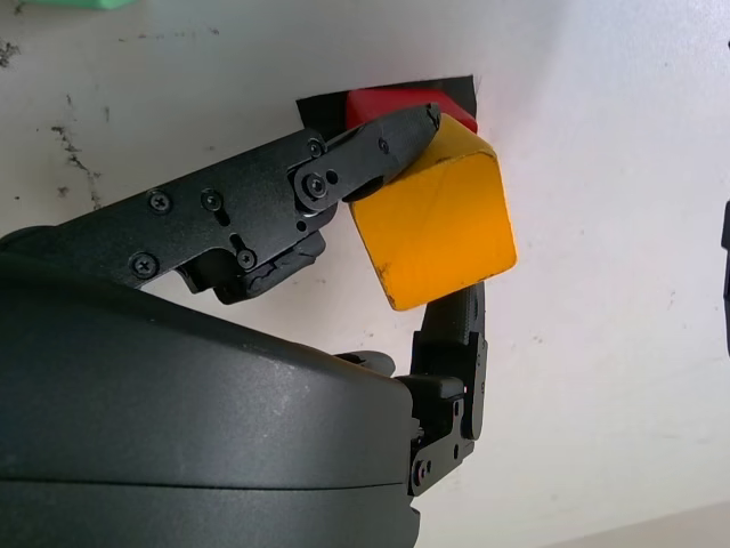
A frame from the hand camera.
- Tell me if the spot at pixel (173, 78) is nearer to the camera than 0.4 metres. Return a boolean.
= True
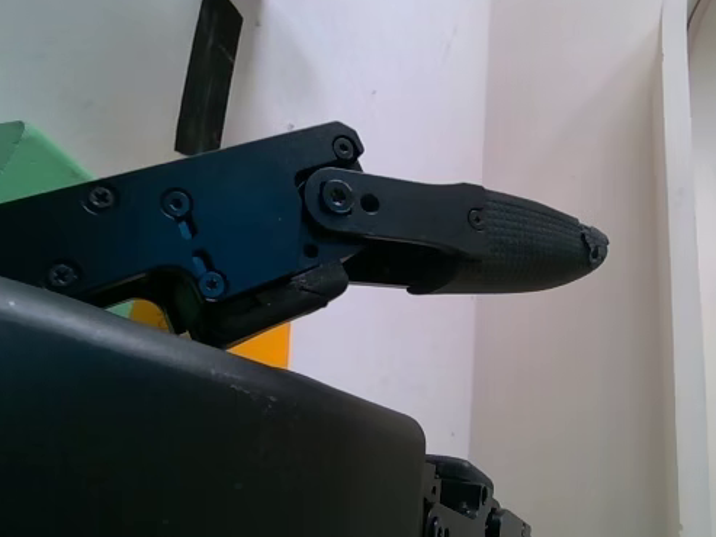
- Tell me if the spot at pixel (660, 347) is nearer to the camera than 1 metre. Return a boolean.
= True
